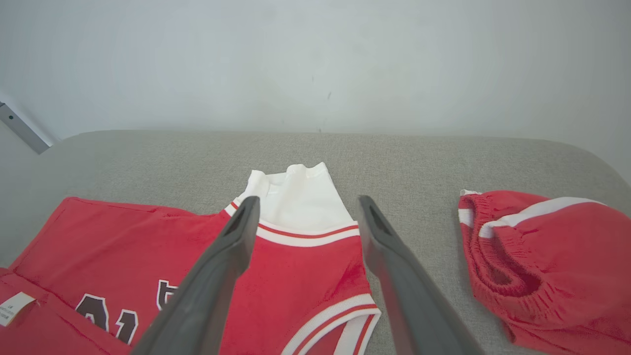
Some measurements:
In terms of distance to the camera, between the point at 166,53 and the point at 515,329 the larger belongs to the point at 166,53.
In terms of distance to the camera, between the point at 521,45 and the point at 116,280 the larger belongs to the point at 521,45.
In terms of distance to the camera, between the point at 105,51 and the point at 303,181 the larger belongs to the point at 105,51.
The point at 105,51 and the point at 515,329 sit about 83cm from each other.
